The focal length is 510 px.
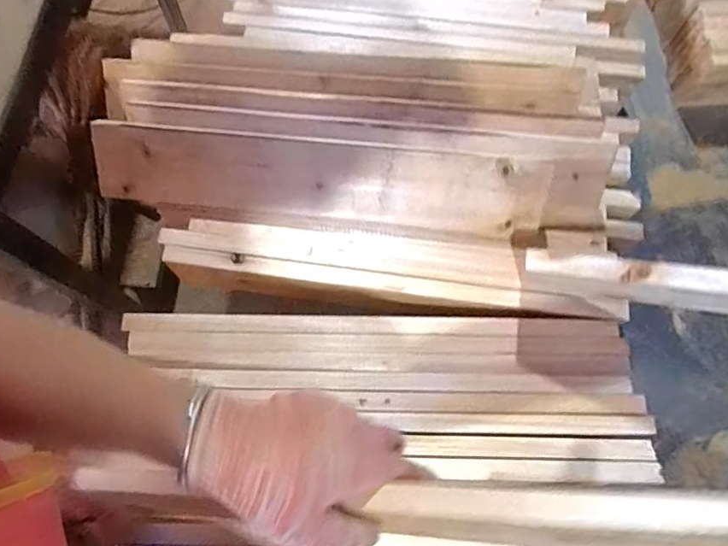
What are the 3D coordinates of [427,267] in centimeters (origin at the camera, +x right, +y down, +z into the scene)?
(6.6, -0.6, 54.2)

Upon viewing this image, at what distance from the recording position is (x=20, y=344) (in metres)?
0.302

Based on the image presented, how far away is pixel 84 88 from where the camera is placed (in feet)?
3.741

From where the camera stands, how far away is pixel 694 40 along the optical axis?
2.221ft

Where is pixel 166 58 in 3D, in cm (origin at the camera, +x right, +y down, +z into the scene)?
(-21.7, -23.4, 54.7)

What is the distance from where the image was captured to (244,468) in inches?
11.66

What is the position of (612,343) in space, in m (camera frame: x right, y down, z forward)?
(0.250, 0.071, 0.528)

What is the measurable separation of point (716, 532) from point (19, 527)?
1.106 ft

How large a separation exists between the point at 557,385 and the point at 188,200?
16.76 inches

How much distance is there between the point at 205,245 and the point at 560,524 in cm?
41.6

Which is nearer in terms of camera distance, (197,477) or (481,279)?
(197,477)

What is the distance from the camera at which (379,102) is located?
53.6cm

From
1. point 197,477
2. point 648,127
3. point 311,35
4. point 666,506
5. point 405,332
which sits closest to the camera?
point 666,506

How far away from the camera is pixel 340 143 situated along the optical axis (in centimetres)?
51.6

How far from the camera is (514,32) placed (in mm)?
658

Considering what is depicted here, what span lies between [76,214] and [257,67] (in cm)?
77.8

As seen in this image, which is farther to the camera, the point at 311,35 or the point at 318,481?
the point at 311,35

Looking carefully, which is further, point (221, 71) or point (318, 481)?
point (221, 71)

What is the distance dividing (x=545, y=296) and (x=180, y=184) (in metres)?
0.402

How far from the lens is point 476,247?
54.5 centimetres

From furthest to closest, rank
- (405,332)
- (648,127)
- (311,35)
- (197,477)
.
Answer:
(648,127) > (311,35) > (405,332) > (197,477)

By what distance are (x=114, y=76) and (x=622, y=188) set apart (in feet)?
1.864

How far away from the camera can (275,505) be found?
29.5 cm
